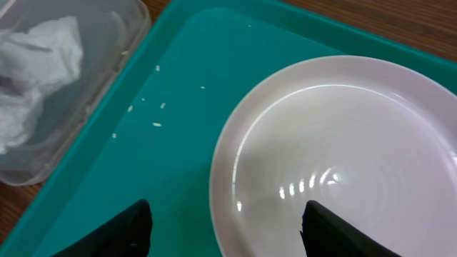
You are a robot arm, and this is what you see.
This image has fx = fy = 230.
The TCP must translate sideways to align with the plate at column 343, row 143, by 86 millimeters right.
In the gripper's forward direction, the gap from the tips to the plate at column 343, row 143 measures 80 millimeters.
